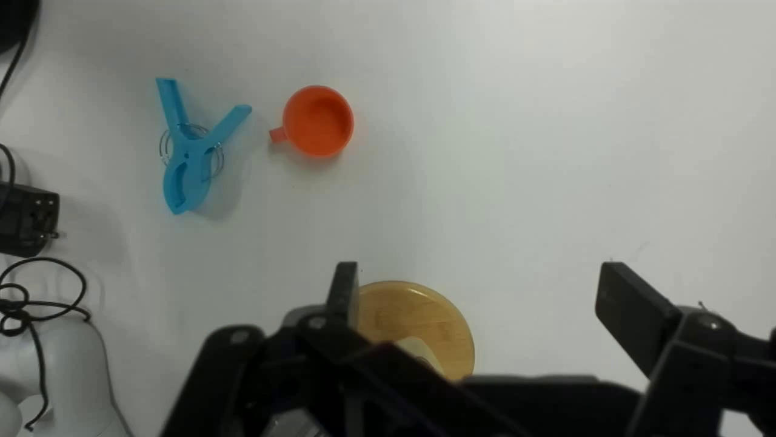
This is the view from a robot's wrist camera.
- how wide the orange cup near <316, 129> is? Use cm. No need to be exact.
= 6
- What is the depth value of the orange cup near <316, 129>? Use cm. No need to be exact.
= 39
